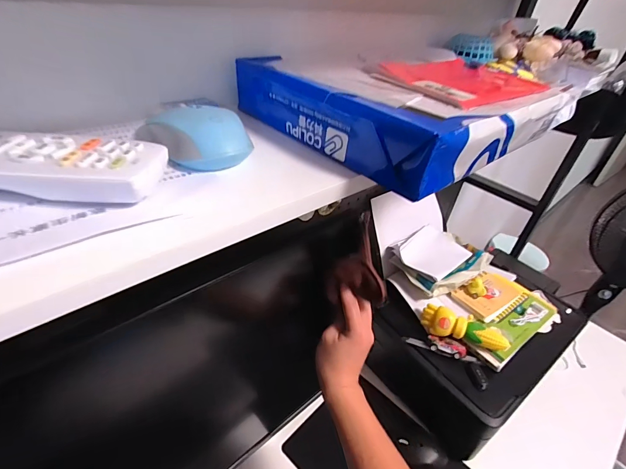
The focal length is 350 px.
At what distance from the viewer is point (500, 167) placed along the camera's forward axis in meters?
1.250

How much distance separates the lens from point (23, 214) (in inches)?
7.47

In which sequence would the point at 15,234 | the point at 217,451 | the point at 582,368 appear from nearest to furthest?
the point at 15,234 → the point at 217,451 → the point at 582,368

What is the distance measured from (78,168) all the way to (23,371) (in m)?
0.497

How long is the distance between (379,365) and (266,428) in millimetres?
243

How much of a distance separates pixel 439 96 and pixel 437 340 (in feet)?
1.391

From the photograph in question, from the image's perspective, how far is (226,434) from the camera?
61.1cm

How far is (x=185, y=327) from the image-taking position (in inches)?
24.63

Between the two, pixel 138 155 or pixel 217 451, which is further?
pixel 217 451

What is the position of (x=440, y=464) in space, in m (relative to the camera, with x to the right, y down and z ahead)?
(0.213, 0.383, 0.587)

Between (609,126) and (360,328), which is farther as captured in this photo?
(609,126)

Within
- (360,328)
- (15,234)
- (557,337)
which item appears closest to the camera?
(15,234)

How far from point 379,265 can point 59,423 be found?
0.588 meters

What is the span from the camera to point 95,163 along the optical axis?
0.614 feet

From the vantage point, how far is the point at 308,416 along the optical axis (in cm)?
60.3

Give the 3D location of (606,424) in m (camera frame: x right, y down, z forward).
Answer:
(0.584, 0.378, 0.702)

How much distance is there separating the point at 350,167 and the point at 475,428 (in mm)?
553

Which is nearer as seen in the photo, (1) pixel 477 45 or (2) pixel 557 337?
(1) pixel 477 45

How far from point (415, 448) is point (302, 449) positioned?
18.6 cm

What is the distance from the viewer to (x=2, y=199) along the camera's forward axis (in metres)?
0.199

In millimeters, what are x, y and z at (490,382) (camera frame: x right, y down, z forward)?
(293, 244, 583)

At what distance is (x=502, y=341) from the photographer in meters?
0.583

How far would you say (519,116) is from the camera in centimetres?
30.4
